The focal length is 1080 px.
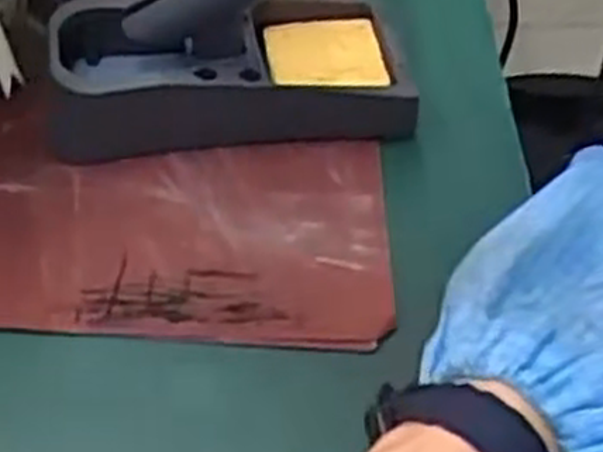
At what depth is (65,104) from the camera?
18.44 inches

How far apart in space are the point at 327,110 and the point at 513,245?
0.474ft

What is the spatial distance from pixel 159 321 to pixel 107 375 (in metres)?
0.03

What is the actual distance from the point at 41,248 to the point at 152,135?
0.241 feet

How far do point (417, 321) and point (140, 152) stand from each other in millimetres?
150

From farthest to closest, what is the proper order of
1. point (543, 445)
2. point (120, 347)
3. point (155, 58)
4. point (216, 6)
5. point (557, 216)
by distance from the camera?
point (155, 58), point (216, 6), point (120, 347), point (557, 216), point (543, 445)

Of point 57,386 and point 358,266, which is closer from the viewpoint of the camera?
point 57,386

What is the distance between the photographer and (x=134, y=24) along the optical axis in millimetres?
474

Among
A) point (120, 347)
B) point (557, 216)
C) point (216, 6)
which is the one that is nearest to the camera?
point (557, 216)

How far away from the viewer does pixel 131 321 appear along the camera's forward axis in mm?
434

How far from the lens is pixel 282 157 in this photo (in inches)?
19.67

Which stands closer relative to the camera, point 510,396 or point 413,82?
point 510,396

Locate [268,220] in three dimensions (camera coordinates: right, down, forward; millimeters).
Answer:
(-14, -2, 473)

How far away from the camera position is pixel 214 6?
472 millimetres

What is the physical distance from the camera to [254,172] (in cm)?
49.2

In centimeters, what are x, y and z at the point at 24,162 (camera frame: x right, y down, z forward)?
(-12.8, -2.9, 49.1)

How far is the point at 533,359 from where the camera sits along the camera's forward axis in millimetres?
343

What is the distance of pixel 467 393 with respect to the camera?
0.34 metres

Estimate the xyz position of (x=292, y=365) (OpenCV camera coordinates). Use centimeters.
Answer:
(-0.4, 5.4, 42.7)

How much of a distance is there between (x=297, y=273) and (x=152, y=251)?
0.204 feet

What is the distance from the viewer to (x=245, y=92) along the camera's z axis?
47.8 centimetres

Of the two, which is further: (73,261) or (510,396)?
(73,261)

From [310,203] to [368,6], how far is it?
11.4 cm
